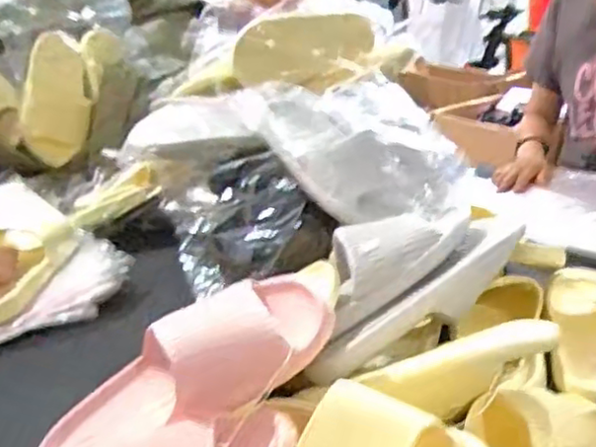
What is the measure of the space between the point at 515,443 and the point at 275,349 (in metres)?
0.240

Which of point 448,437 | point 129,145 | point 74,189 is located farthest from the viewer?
point 74,189

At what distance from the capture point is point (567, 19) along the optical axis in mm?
1327

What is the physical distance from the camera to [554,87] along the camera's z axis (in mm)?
1397

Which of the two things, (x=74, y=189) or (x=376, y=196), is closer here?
(x=376, y=196)

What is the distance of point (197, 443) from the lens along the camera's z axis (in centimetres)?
48.8

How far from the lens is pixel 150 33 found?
57.30 inches

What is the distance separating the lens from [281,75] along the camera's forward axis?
44.18 inches

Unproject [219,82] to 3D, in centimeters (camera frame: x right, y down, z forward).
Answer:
(-10.0, -20.2, 103.9)

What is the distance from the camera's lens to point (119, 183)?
3.809 ft

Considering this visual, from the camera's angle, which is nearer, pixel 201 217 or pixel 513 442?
pixel 513 442

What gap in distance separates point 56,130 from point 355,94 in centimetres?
62.3

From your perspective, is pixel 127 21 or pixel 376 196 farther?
pixel 127 21

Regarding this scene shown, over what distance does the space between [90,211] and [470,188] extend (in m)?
0.580

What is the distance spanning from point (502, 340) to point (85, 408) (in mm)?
353

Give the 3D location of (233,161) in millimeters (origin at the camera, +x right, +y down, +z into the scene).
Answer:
(-78, -84, 984)

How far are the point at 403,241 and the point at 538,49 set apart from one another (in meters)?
0.997

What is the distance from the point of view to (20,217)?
1.223 meters

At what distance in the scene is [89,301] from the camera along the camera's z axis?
0.918 m

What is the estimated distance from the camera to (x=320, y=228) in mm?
902

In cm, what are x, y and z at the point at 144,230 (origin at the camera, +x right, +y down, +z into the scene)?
(-22.6, 1.5, 113.8)

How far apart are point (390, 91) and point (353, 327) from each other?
1.895ft

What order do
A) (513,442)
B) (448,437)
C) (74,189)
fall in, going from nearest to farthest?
1. (448,437)
2. (513,442)
3. (74,189)
